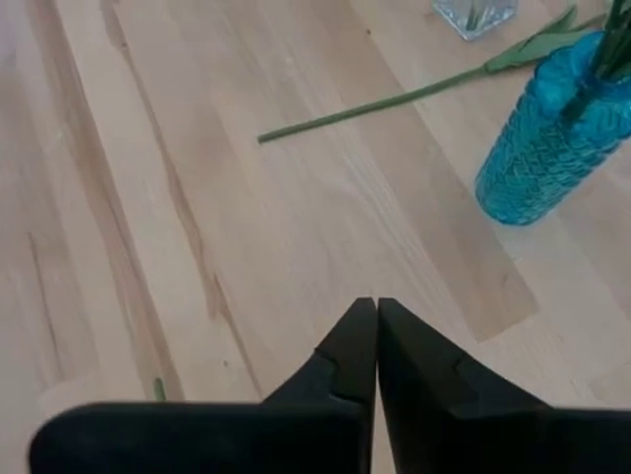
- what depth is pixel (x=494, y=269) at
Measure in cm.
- I'd say 28.3 cm.
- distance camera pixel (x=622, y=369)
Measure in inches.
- Somewhere near 10.0 in.
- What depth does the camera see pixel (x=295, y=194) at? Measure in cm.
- It's roughly 31.6 cm from the lens.
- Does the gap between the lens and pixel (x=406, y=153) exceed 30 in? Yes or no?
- No.
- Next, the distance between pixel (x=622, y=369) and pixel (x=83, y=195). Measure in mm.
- I'd say 397 mm.
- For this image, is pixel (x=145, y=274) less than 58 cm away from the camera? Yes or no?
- Yes.
